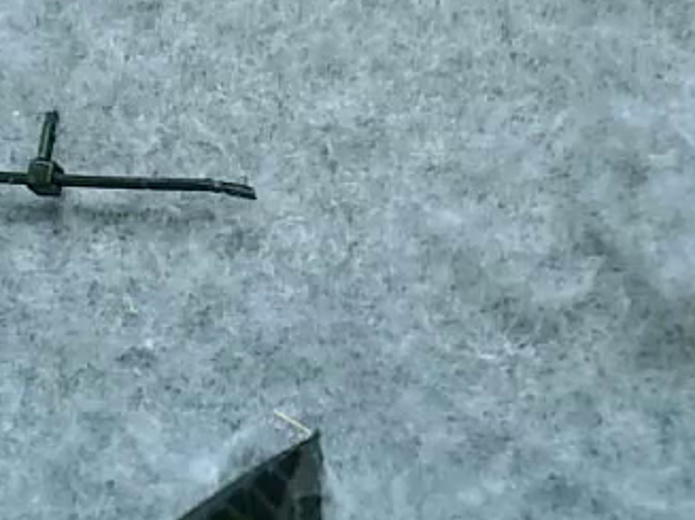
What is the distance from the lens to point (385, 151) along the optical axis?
147 mm

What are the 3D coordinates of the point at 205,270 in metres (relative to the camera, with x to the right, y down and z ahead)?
(-0.022, 0.002, 0.150)

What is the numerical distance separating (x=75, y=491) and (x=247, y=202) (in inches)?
2.04

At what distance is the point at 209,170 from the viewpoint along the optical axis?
153 mm

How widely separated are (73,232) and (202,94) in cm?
3.0

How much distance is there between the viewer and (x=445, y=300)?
0.140 meters

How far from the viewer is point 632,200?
0.137m

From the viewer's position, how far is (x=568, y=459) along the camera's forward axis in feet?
0.431

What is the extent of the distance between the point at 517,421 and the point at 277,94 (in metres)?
0.063

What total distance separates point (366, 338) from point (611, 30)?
0.058 metres

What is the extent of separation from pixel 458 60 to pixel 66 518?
9.2 cm

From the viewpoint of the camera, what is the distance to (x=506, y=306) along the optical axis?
138 millimetres

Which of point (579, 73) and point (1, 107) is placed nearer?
point (579, 73)

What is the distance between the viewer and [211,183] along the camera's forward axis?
14.8cm

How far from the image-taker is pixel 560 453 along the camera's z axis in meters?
0.132

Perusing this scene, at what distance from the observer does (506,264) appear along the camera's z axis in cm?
13.9

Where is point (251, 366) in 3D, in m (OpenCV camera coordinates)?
(-0.014, 0.016, 0.145)

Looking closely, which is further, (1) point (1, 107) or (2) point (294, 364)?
(1) point (1, 107)

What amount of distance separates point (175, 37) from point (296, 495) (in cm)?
7.9

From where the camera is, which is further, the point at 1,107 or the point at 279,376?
the point at 1,107

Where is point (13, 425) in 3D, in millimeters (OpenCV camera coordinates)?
(-53, 26, 152)
